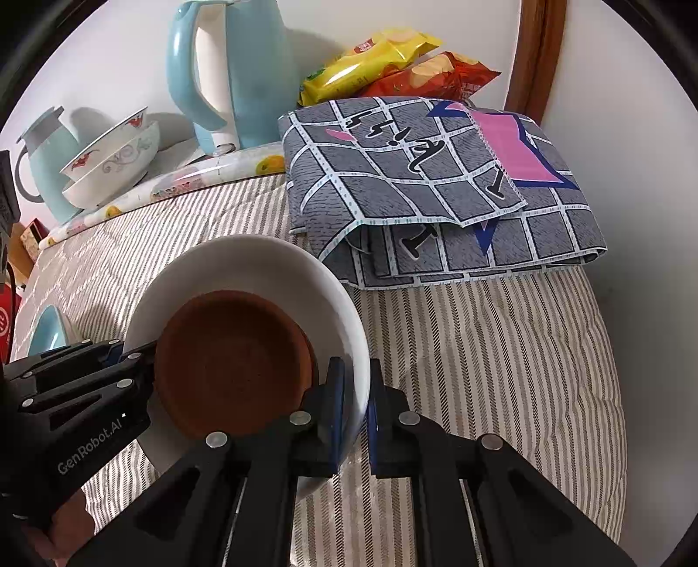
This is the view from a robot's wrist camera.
Looking at the folded grey cloth seen at x=436, y=183 and the brown dish seen at x=231, y=362, what sits nearer the lens is the brown dish.
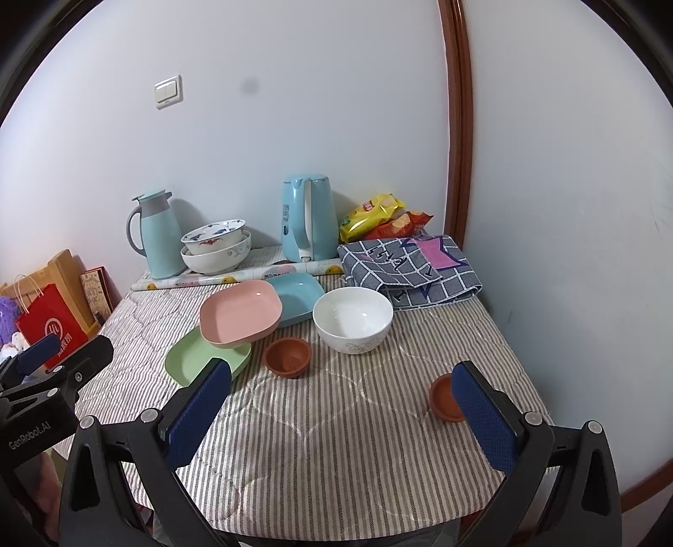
Looking at the blue plate seen at x=296, y=294 and the pink plate seen at x=240, y=314, what sits nearer the lens is the pink plate.
